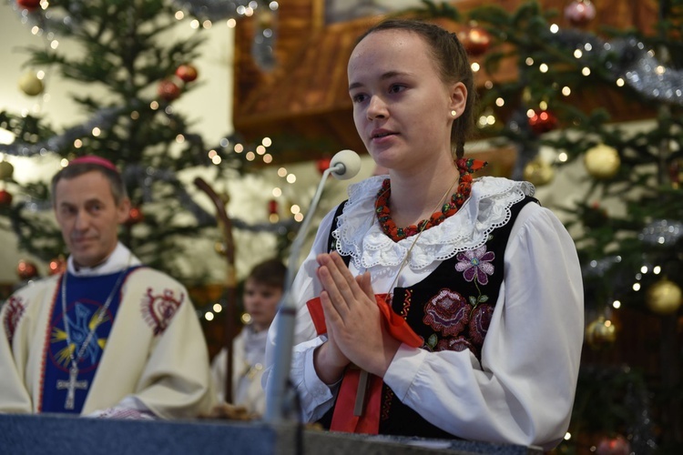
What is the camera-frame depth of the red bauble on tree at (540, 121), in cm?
479.3
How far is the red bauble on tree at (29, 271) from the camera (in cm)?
602.3
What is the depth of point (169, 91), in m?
6.027
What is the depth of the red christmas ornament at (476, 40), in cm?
487.5
